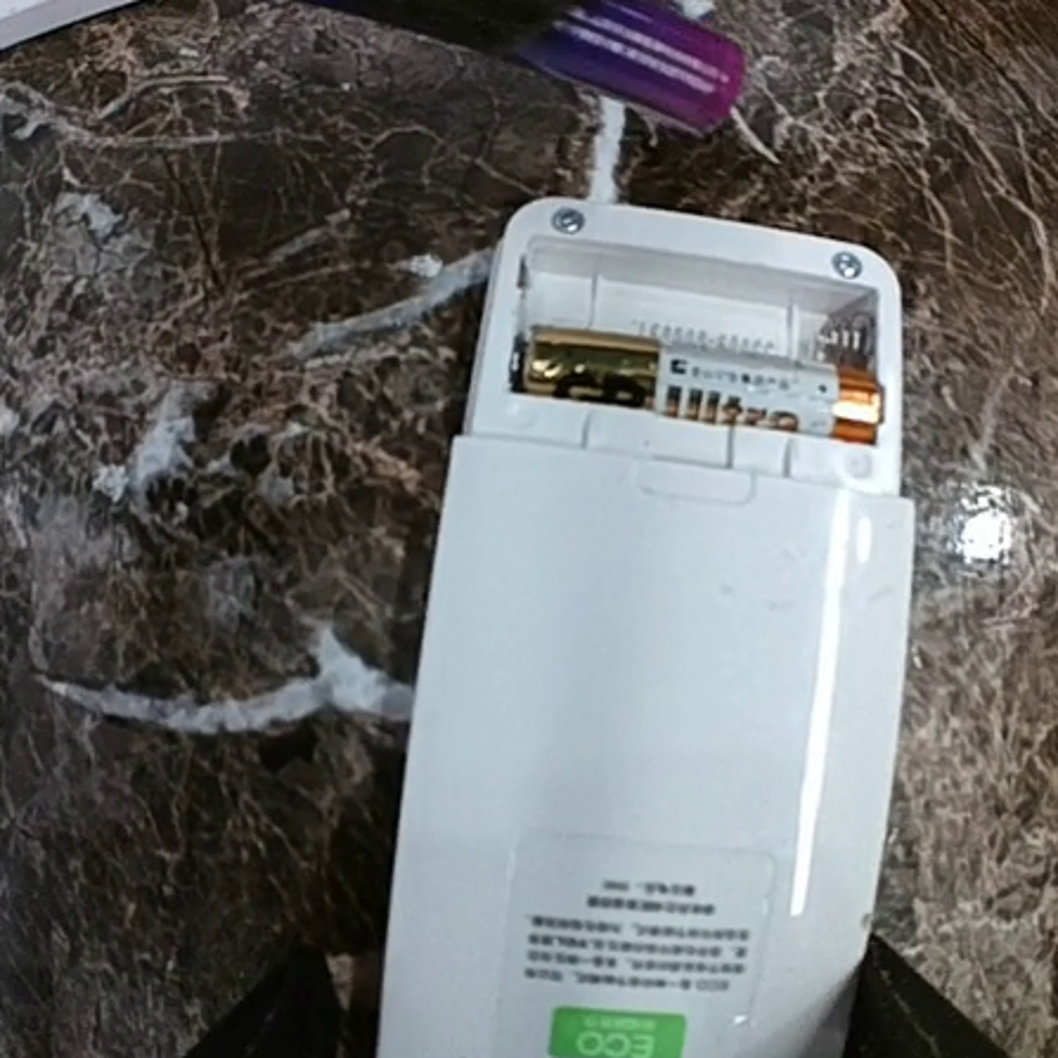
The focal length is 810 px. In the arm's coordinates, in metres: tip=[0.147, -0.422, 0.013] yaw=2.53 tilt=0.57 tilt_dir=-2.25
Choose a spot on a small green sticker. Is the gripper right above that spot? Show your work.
Small green sticker: at (585, 1033)
Where the gripper would land: (588, 986)
Error right in the picture ≈ -0.001 m
Error up in the picture ≈ 0.000 m
Picture right, in the arm's axes = (cos(yaw), sin(yaw)) = (cos(2.53), sin(2.53)) = (-0.819, 0.574)
Picture up, in the arm's axes = (-sin(yaw), cos(yaw)) = (-0.574, -0.819)
Move = error right × picture right + error up × picture up = -0.001 × (-0.819, 0.574) + 0.000 × (-0.574, -0.819) = (0.001, -0.001) m
Target = tip + move = (0.147, -0.422) + (0.001, -0.001) = (0.148, -0.423) m
Distance to move = √(0.001² + (-0.001)²) = 0.001 m
Lined up (within 0.02 m)? 0.001 < 0.02, so yes
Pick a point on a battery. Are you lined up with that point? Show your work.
Battery: at (708, 386)
Where the gripper would land: (588, 986)
Error right in the picture ≈ 0.014 m
Error up in the picture ≈ 0.072 m
Picture right, in the arm's axes = (cos(yaw), sin(yaw)) = (cos(2.53), sin(2.53)) = (-0.819, 0.574)
Picture up, in the arm's axes = (-sin(yaw), cos(yaw)) = (-0.574, -0.819)
Move = error right × picture right + error up × picture up = 0.014 × (-0.819, 0.574) + 0.072 × (-0.574, -0.819) = (-0.053, -0.051) m
Target = tip + move = (0.147, -0.422) + (-0.053, -0.051) = (0.094, -0.473) m
Distance to move = √((-0.053)² + (-0.051)²) = 0.074 m
Lined up (within 0.02 m)? 0.074 ≥ 0.02, so no
